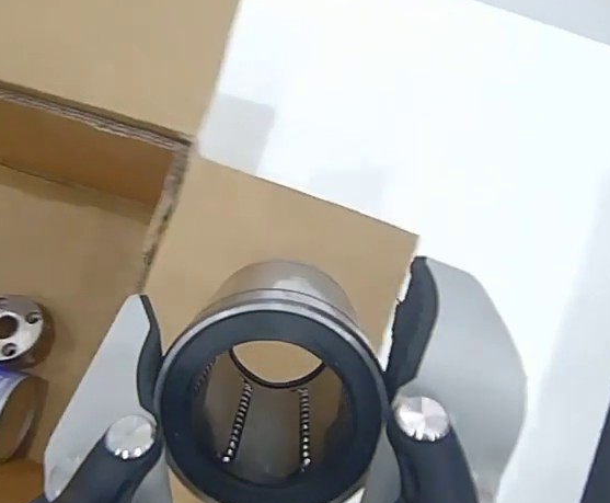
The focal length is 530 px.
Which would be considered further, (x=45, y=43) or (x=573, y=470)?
(x=573, y=470)

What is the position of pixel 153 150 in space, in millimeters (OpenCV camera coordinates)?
(-82, -53, 279)

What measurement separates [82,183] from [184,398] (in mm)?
353

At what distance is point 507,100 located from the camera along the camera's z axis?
1.516 feet

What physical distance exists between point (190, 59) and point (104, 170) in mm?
122

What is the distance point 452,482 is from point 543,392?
0.39 meters

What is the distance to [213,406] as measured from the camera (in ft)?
0.39

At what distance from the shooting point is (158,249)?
0.26 metres

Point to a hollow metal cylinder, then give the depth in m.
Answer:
[291,286], 0.112 m

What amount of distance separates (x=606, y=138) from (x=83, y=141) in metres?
0.41

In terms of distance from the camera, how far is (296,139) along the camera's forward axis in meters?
0.44

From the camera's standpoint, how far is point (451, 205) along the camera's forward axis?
0.44 m

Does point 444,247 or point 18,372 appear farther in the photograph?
point 444,247

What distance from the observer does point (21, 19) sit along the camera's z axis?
266 millimetres

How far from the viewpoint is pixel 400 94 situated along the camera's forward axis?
0.46m

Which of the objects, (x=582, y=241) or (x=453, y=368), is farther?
(x=582, y=241)

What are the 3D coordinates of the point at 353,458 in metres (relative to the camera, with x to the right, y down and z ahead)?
(0.009, 0.041, 0.102)

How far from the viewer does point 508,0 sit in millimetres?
1231
